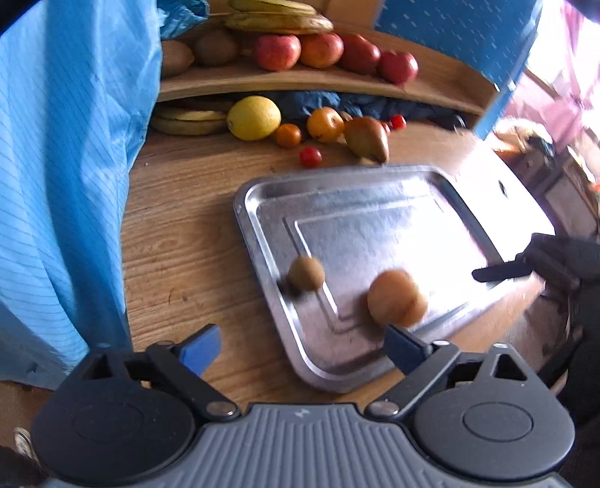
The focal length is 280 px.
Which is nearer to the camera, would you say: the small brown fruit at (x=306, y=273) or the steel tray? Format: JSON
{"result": "small brown fruit"}

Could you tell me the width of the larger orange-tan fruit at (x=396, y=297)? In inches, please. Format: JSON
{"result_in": 1.7}

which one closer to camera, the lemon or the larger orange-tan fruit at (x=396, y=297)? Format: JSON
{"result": "larger orange-tan fruit"}

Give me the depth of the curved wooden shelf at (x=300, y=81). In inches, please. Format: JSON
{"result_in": 11.8}

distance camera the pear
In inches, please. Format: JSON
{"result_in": 12.0}

